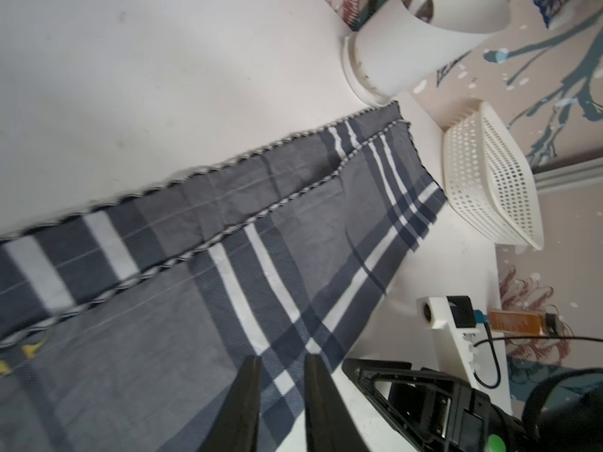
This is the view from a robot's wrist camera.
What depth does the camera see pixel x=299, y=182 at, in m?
about 0.305 metres
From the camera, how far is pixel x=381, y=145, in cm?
about 43.5 centimetres
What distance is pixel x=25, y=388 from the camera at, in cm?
about 14.1 centimetres
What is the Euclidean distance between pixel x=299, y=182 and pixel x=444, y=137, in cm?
about 46.5 centimetres
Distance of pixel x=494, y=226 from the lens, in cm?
about 57.7 centimetres
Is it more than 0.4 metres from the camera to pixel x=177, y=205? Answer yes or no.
no
